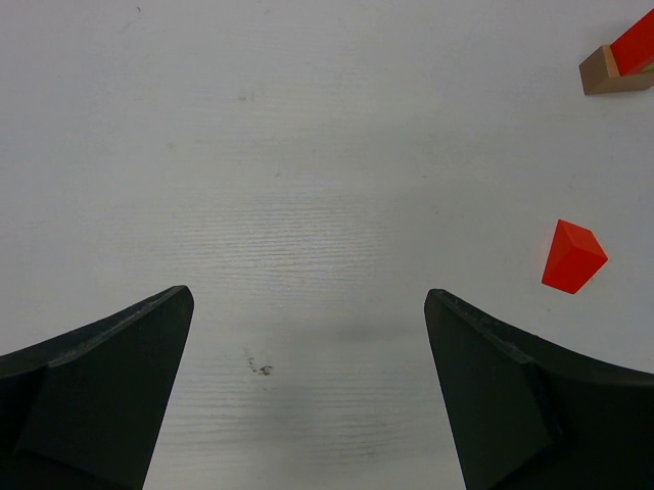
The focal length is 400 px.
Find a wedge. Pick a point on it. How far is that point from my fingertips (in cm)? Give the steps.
Where the fingertips would meet: pixel (307, 297), depth ≈ 14.9 cm
Wedge: pixel (572, 255), depth ≈ 25.7 cm
Ahead = object depth − fingertip depth = 25.7 − 14.9 = 10.8 cm
Right of the fingertips ≈ 16.8 cm
Down from the fingertips ≈ -1.4 cm
Distance = √(ahead² + right² + down²) = √(10.8² + 16.8² + (-1.4)²) = 20.0 cm
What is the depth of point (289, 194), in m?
0.27
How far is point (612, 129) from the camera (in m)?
0.29
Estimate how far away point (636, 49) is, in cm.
25.5
